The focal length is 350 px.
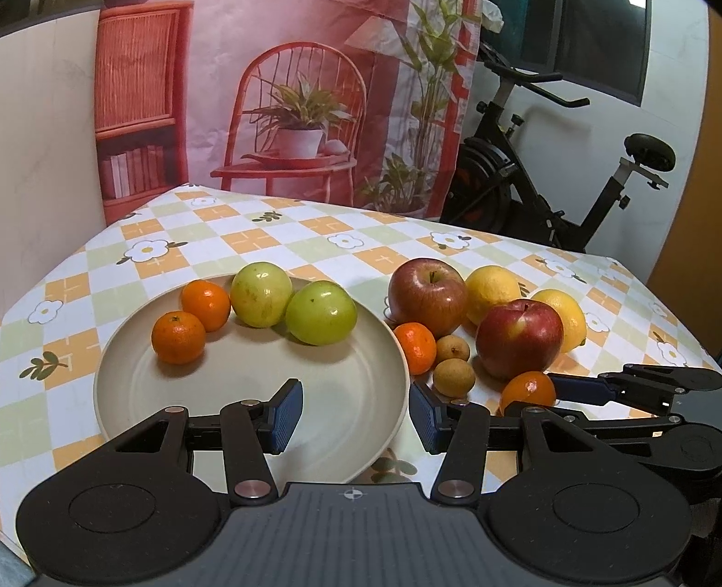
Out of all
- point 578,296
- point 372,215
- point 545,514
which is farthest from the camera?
point 372,215

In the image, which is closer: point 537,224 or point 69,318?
point 69,318

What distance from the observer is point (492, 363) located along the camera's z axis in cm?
23.4

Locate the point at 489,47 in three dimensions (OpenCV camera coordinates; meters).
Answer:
(0.544, -1.037, 1.106)

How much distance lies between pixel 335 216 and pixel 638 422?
445 millimetres

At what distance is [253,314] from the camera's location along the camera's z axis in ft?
0.766

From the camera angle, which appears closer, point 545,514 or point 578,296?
point 545,514

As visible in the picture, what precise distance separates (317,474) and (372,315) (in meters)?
0.122

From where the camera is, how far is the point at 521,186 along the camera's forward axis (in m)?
1.218

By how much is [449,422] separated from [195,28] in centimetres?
84.2

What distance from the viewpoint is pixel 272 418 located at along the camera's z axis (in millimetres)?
102

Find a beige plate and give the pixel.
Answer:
[144,410]

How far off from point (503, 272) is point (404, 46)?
0.962 meters

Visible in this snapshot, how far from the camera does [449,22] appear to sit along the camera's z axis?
0.912m

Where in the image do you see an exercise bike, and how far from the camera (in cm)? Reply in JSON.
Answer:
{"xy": [517, 169], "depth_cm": 121.7}

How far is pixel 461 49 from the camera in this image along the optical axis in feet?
3.304

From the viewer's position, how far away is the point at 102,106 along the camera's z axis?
0.486 metres

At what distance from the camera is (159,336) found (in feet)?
0.626

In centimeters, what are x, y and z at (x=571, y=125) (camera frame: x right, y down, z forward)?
(92.6, -74.5, 117.7)
